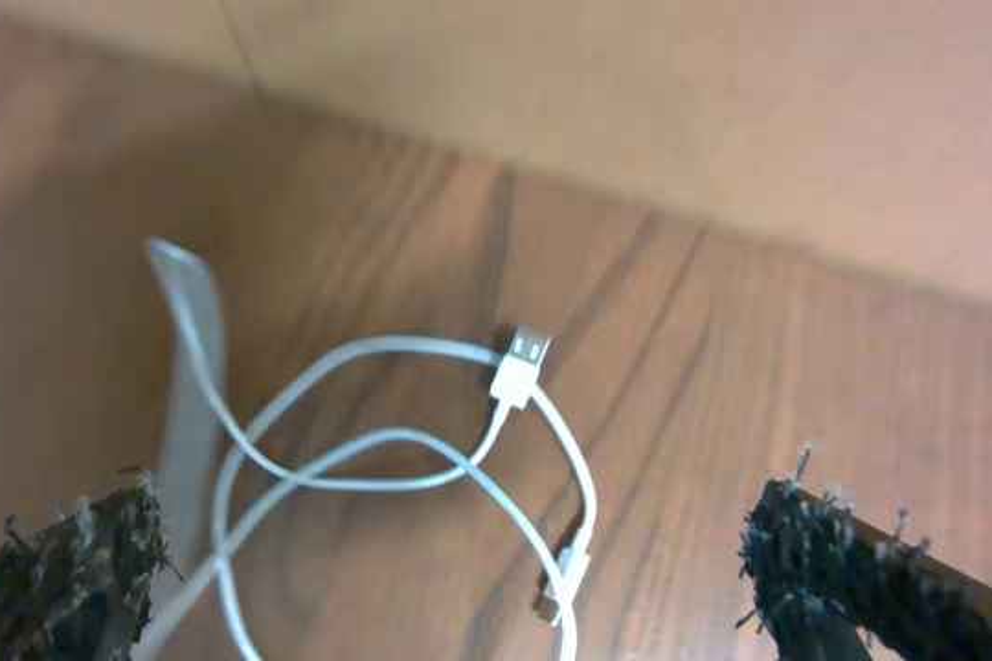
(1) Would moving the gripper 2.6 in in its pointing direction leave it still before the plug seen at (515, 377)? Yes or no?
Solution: Yes.
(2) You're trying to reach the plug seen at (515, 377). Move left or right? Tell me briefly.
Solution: From what I can see, right.
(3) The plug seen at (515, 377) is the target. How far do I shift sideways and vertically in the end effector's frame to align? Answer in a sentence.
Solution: It's 1.0 in right and 1.2 in down in the gripper's frame.
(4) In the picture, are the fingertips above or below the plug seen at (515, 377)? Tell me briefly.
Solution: The fingertips appear below the plug seen at (515, 377) in the picture.
